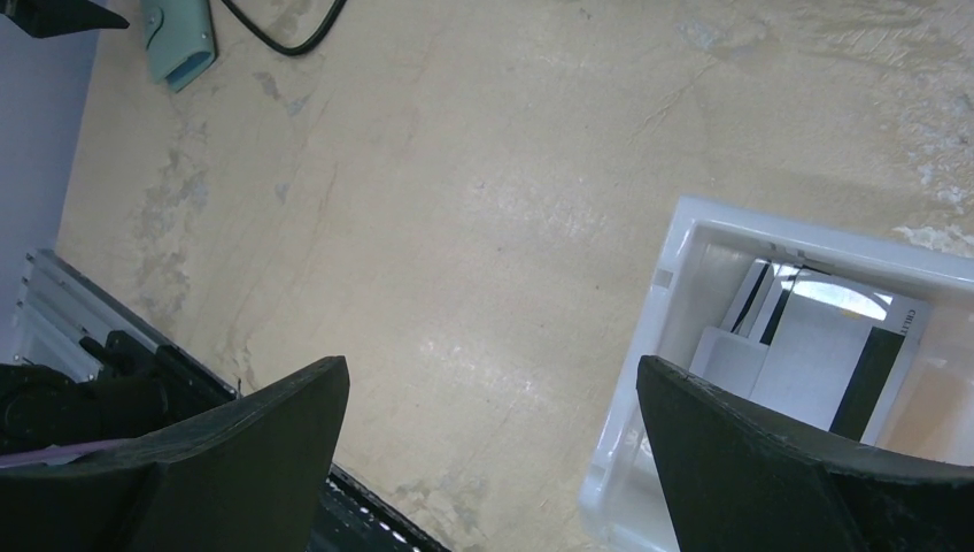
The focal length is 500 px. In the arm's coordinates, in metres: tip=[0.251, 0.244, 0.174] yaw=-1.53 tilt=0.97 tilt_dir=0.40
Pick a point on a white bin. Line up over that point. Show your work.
White bin: pixel (721, 235)
Where the gripper would land: (618, 345)
Error right in the picture: about 0.060 m
Error up in the picture: about 0.051 m
Picture right, in the arm's axes = (cos(yaw), sin(yaw)) = (cos(-1.53), sin(-1.53)) = (0.041, -0.999)
Picture up, in the arm's axes = (-sin(yaw), cos(yaw)) = (0.999, 0.041)
Move = error right * picture right + error up * picture up = 0.060 * (0.041, -0.999) + 0.051 * (0.999, 0.041) = (0.053, -0.058) m
Target = tip + move = (0.251, 0.244) + (0.053, -0.058) = (0.304, 0.186) m
Distance to move = sqrt(0.053^2 + (-0.058)^2) = 0.079 m
Lined up to begin with (within 0.02 m)? 0.079 >= 0.02, so no
